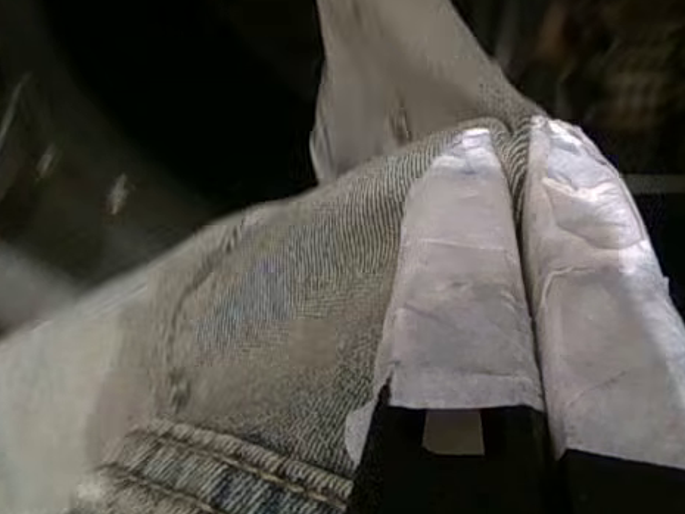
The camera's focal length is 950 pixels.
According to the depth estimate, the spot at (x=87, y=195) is 48.8 cm from the camera.
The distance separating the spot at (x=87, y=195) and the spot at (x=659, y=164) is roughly 31.8 cm.
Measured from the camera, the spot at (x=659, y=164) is 54.7 cm away.
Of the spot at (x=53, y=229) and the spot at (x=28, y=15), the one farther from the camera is the spot at (x=53, y=229).
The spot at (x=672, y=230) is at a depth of 52.4 cm.
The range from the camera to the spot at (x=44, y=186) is 47.8 cm.
